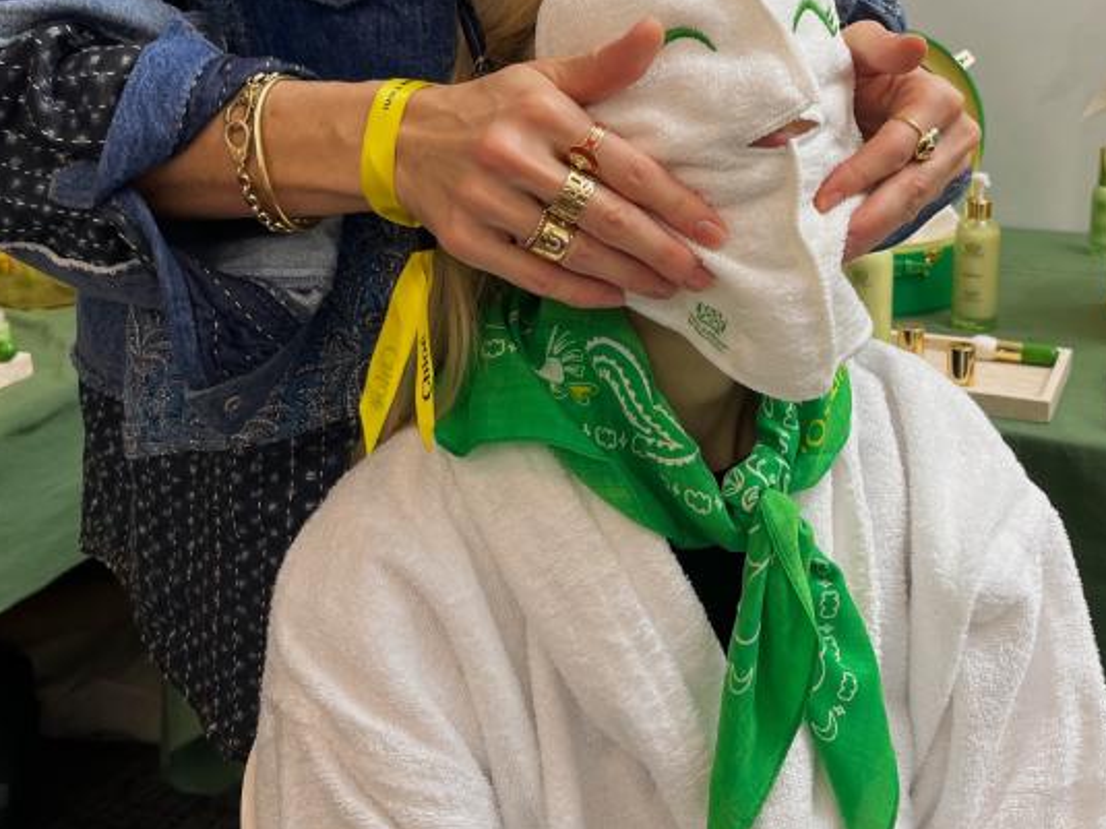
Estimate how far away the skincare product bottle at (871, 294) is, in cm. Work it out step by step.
Endpoints: (857, 258), (891, 339)
Real size ≈ 9.6 cm
Size in pixels = √((891 - 857)² + (339 - 258)²) = 88 px
Focal length ≈ 1420 px
Distance = focal length × real size / size in pixels = 1420 × 9.6 / 88 = 154.9 cm
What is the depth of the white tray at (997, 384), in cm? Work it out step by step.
Endpoints: (922, 354), (1070, 371)
Real size ≈ 16.1 cm
Size in pixels = √((1070 - 922)² + (371 - 354)²) = 149 px
Distance = focal length × real size / size in pixels = 1420 × 16.1 / 149 = 153.4 cm
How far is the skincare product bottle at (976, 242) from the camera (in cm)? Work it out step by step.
Endpoints: (981, 172), (974, 332)
Real size ≈ 19.9 cm
Size in pixels = √((981 - 974)² + (332 - 172)²) = 160 px
Distance = focal length × real size / size in pixels = 1420 × 19.9 / 160 = 176.6 cm
